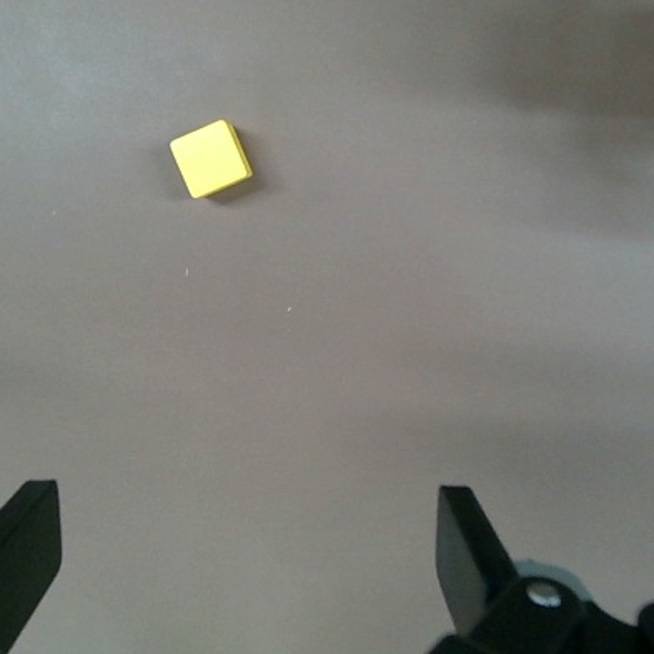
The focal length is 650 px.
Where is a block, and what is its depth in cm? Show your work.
Location: (213, 163)
Endpoints: (198, 128), (223, 188)
Span in pixels = √((223 − 198)² + (188 − 128)²) = 65 px
Actual span ≈ 5.1 cm
Depth = focal length × actual span / span in pixels = 650 × 5.1 / 65 = 51.0 cm
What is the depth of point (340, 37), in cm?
54.9
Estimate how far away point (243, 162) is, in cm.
52.0
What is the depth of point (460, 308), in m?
0.578
